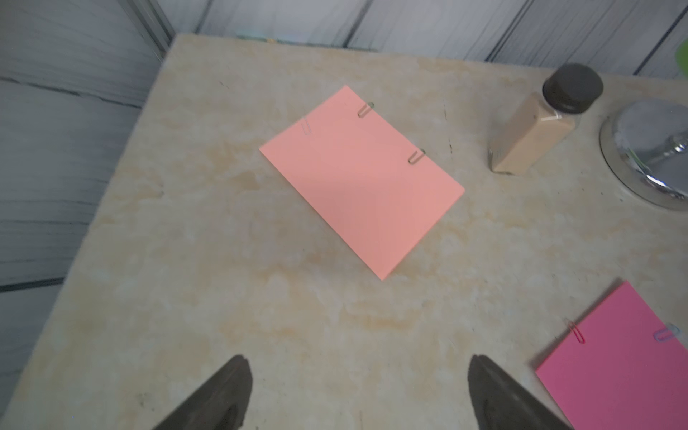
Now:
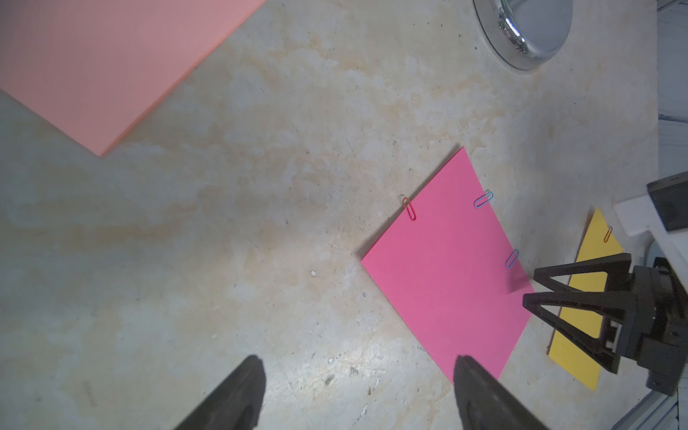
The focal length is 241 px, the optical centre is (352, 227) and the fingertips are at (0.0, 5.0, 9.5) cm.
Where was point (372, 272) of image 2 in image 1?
[547, 384]
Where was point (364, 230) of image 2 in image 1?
[534, 345]
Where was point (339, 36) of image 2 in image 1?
[503, 208]
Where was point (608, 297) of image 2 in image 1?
out of view
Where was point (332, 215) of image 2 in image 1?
[506, 328]
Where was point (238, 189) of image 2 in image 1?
[443, 303]
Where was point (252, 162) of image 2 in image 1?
[451, 287]
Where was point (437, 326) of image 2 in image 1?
out of view
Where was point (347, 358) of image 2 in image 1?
out of view
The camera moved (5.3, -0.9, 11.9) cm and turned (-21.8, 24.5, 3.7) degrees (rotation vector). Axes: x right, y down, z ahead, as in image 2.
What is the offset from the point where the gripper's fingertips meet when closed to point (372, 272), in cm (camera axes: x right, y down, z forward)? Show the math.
Match in image 1: (547, 384)
Lens distortion: small, but non-square pixels can throw off triangulation
Estimated depth ≈ 19.1 cm
Right of the camera ≈ 1.6 cm
Down from the camera ≈ 3.3 cm
From the fingertips = (right, down, depth) - fingertips = (1.6, 3.3, 19.1) - (0.0, 5.0, 9.5) = (1.6, -1.7, 9.6) cm
Is that point where the fingertips would close? no
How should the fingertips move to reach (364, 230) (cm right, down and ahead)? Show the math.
Match in image 1: (534, 345)
Lens distortion: small
Without the rotation = (534, 345) rotated by (21.8, -24.5, -3.7) degrees = (400, 227)
Disparity in x = 400 - 364 = 36 px
Pixels from centre = 400 - 352 = 48 px
Depth = (focal length × move right - pixels from centre × move ahead) / disparity = (241 × 5.3 - 48 × 11.9) / 36 = (1277.3 - 571.2) / 36 = 706.1 / 36 = 19.6 cm
Right of the camera = (x - centre x) × depth / focal length = (364 - 352) × 19.6 / 241 = 1.0 cm
Down from the camera = (y - centre y) × depth / focal length = (230 - 227) × 19.6 / 241 = 0.2 cm
From the fingertips = (right, down, depth) - fingertips = (1.0, 0.2, 19.6) - (0.0, 5.0, 9.5) = (1.0, -4.8, 10.1) cm
Is that point where the fingertips would close? no
